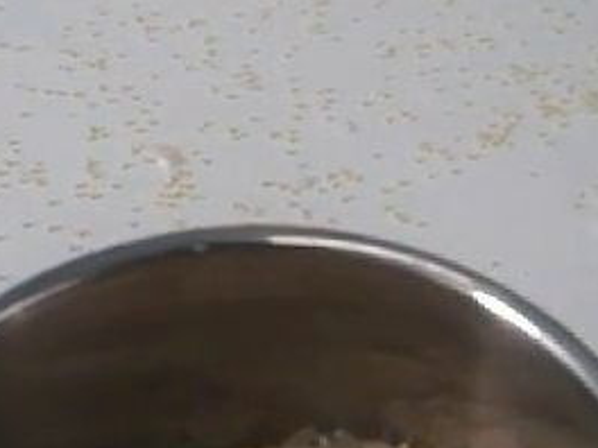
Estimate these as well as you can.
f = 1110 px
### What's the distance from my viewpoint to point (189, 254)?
104 mm

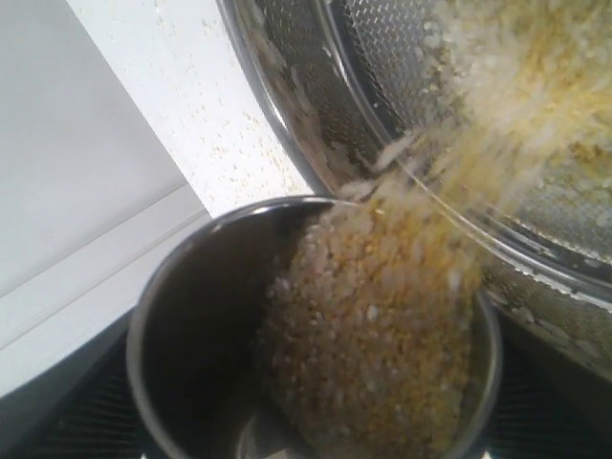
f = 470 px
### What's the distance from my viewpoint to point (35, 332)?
714 mm

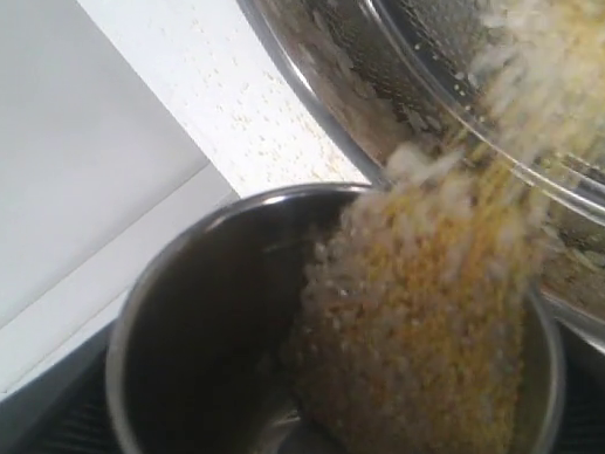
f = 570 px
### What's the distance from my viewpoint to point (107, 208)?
812 mm

